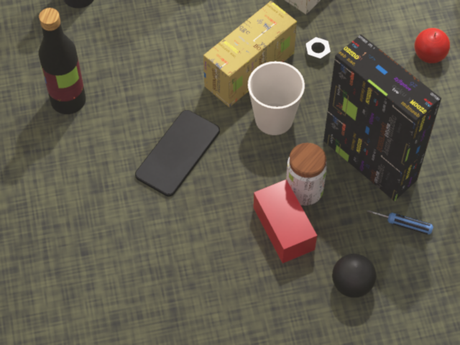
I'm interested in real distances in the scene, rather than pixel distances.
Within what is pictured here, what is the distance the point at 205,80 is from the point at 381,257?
0.425 meters

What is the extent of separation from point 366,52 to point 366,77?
0.046 metres

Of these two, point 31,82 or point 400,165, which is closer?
point 400,165

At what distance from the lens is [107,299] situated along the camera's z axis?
68.21 inches

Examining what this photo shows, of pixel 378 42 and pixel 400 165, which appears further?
pixel 378 42

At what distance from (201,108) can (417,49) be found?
38.2 cm

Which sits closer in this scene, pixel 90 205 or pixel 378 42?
pixel 90 205

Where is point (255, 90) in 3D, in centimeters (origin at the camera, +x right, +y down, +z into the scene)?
(4.2, -13.5, 184.7)

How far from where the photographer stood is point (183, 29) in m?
1.985

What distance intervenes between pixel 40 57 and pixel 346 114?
0.489 m

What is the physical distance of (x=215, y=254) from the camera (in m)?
1.770

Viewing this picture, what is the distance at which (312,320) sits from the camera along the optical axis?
5.628 feet

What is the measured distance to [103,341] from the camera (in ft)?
5.575

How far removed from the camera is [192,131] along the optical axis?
1.872 meters

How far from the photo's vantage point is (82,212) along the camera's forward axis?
180.7 centimetres

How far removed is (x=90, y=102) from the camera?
1909 mm

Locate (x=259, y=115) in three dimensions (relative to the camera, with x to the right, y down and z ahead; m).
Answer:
(0.048, -0.092, 1.828)
